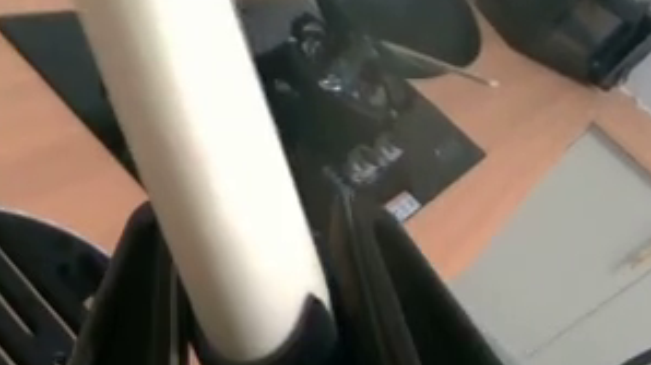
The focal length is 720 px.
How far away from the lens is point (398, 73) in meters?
0.943

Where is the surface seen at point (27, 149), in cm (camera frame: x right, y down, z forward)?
(-26.3, -3.1, 60.1)

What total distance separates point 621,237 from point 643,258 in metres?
0.068

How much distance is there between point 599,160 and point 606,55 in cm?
27.0

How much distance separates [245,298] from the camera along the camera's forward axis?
0.290ft

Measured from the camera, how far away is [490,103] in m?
1.395

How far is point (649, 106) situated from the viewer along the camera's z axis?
1984mm

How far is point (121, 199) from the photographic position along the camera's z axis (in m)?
0.634

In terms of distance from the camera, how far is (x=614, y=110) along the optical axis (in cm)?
192.7

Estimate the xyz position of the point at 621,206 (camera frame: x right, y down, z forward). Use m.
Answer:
(0.663, 0.060, 1.731)

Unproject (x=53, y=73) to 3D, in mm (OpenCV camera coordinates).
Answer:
(-276, -113, 701)

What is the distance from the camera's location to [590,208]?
1.759 m

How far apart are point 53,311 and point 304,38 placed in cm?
69.0

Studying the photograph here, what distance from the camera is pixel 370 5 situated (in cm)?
108.1

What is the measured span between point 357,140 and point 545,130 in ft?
2.204

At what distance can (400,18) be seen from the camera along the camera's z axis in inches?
43.29
